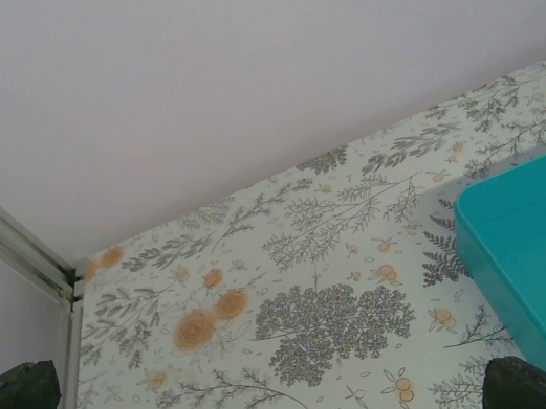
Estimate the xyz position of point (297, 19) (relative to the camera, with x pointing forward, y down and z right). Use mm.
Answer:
(411, -165, 21)

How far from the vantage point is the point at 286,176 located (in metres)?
0.50

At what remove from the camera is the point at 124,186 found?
0.48 meters

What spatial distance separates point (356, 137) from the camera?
0.51 metres

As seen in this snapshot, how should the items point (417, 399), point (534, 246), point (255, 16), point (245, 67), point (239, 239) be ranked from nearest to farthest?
point (417, 399) < point (534, 246) < point (255, 16) < point (245, 67) < point (239, 239)

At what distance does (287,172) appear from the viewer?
0.50 meters

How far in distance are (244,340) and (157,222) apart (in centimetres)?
20.6

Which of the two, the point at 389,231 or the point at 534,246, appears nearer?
the point at 534,246

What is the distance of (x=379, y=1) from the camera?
41.9 centimetres

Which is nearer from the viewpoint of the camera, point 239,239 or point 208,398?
point 208,398

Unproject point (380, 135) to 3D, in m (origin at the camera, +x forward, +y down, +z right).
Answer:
(0.488, -0.073, 0.114)

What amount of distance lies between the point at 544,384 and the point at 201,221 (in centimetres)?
43.7

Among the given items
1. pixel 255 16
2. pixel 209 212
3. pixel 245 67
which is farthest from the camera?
pixel 209 212

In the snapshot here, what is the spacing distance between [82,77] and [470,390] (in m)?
0.40

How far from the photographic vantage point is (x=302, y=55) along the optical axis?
1.427 feet

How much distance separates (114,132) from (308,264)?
0.743 ft

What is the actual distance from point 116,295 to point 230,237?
0.435ft

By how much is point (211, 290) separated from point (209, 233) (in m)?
0.07

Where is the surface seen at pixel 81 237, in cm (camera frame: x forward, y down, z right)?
(51.8, 3.9, -22.3)

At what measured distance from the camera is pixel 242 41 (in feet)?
1.35

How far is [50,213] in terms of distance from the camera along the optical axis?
0.49 meters

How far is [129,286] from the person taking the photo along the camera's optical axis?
1.530ft

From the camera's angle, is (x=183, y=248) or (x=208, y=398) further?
(x=183, y=248)
